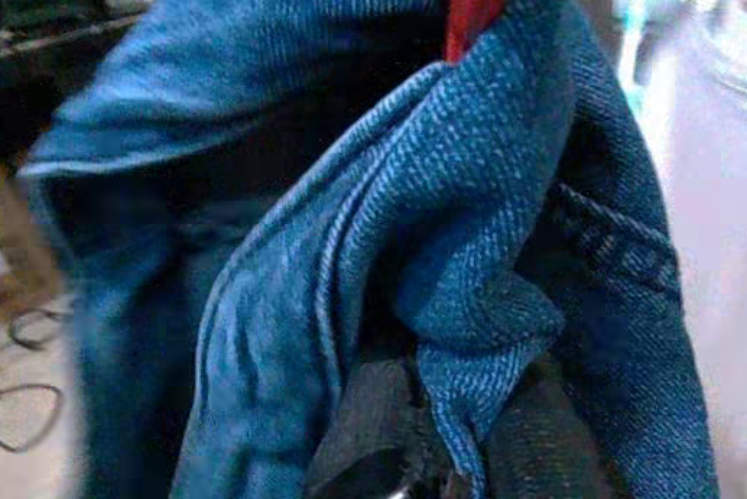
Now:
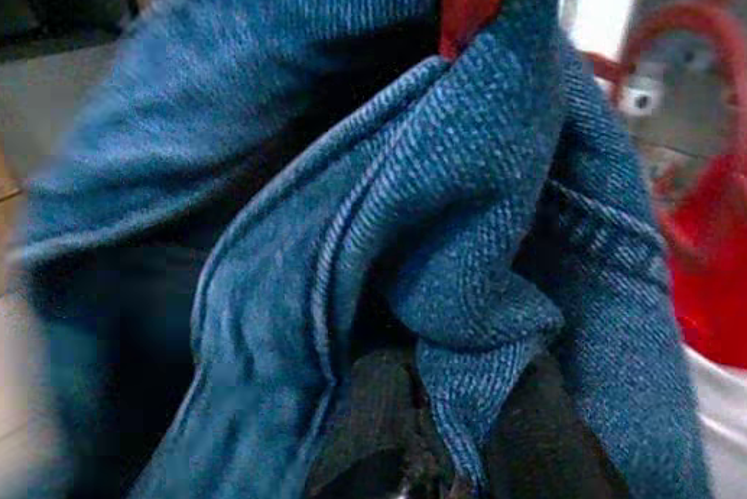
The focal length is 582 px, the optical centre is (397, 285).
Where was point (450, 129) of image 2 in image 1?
moved
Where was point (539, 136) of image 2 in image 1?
on the gripper
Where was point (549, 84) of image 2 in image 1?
on the gripper
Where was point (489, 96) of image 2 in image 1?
moved
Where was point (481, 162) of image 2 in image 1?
moved
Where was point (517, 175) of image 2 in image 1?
on the gripper
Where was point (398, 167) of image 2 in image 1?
moved
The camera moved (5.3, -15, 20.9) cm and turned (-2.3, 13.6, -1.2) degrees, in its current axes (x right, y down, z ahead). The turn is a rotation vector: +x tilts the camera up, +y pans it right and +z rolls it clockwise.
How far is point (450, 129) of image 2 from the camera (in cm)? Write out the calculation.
Same point in image 1: it moved, so can't triangulate
Depth ≈ 6.6 cm
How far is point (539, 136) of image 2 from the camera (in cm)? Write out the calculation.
Same point in image 1: it moves with the camera, so can't triangulate
Depth ≈ 6.9 cm
